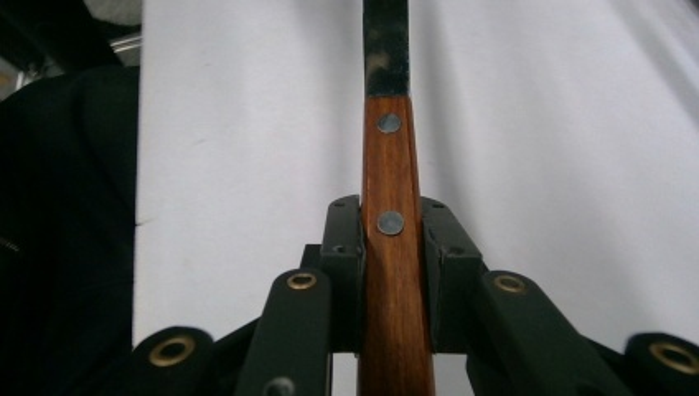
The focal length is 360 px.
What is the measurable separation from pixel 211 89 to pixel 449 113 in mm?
115

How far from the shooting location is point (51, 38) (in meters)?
0.31

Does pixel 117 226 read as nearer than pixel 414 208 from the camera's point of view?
No

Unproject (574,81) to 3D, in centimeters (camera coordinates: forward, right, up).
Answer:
(15.6, 9.9, 5.1)

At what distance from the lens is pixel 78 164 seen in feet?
0.78

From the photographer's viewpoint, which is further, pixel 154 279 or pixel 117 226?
pixel 117 226

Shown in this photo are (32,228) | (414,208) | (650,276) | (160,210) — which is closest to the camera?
(414,208)

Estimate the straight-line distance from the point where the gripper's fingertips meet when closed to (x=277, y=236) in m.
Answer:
0.05

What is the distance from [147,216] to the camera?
15.5 cm

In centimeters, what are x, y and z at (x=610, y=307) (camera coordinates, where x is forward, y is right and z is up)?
(12.2, 9.0, -3.7)

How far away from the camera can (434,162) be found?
5.87 inches

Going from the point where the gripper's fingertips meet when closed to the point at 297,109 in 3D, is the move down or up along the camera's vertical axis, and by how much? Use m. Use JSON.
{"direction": "up", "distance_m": 0.050}

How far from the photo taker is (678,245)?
4.99 inches

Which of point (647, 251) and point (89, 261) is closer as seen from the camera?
point (647, 251)

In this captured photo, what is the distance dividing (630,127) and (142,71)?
230 millimetres

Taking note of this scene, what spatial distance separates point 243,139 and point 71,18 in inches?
10.67

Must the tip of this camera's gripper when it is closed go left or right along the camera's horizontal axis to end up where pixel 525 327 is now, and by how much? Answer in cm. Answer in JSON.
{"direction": "right", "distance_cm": 1.9}

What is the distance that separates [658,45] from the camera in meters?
0.16

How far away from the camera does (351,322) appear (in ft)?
0.24

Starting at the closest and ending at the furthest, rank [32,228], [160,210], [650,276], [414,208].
[414,208] < [650,276] < [160,210] < [32,228]

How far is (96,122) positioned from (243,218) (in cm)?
17.2

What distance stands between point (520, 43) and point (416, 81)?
0.172 feet

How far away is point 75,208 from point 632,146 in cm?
30.5

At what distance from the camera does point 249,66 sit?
0.18 meters

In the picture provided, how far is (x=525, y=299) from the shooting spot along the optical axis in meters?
0.06

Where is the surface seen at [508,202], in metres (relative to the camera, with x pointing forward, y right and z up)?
(0.139, 0.062, -0.001)

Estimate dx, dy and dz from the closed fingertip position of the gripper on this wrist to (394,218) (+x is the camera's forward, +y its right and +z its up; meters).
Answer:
(-0.028, 0.002, 0.004)
